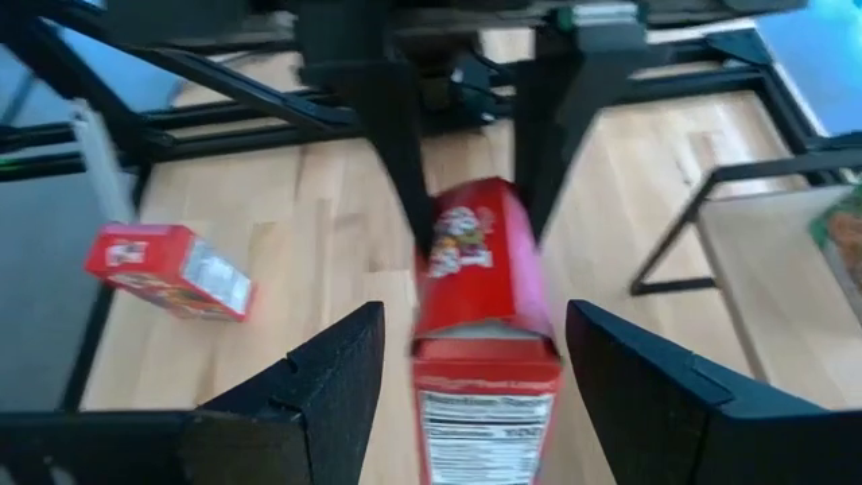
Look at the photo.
jaw tip to the red box at pixel <154, 260> distance (inches) = 12
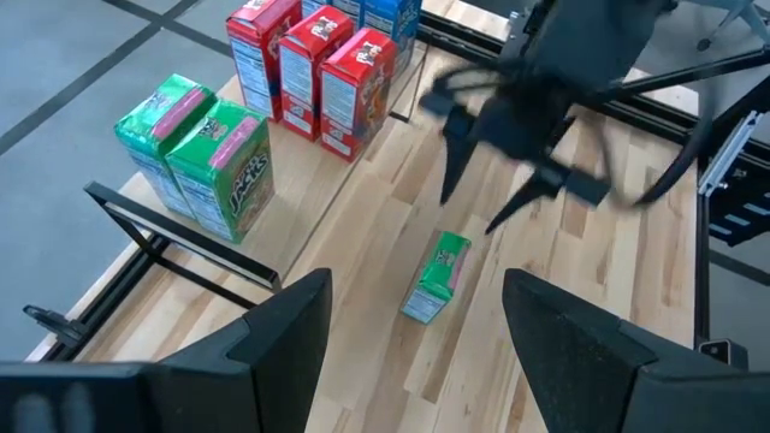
jaw tip to the green box at pixel <431, 295> distance (inches) = 13
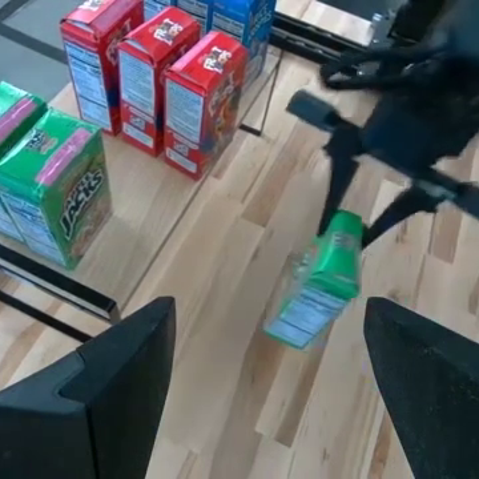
jaw tip to the green box at pixel <49, 174> distance (inches) = 9
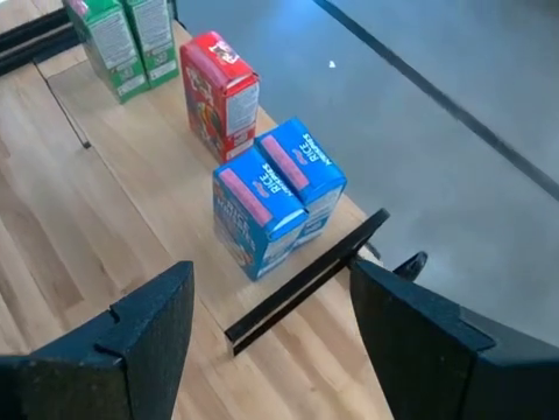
jaw tip to the blue cereal box at pixel <259, 209> distance (inches) = 7
